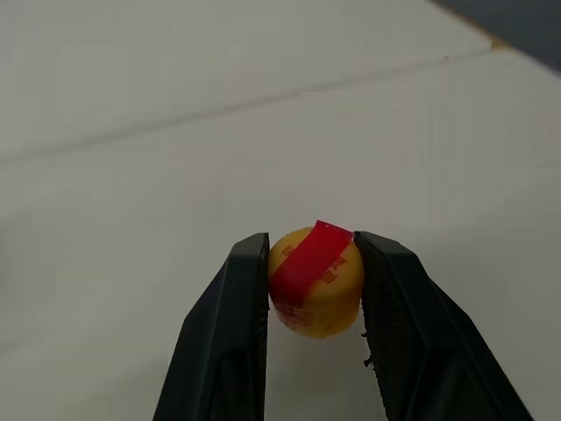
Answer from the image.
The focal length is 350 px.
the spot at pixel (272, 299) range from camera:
8.7 centimeters.
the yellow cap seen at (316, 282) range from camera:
8.1 centimeters.
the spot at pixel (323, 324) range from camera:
8.6 centimeters.
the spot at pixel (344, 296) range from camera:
8.2 centimeters.
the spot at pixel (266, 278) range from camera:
8.2 centimeters.
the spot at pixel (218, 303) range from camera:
6.5 centimeters.
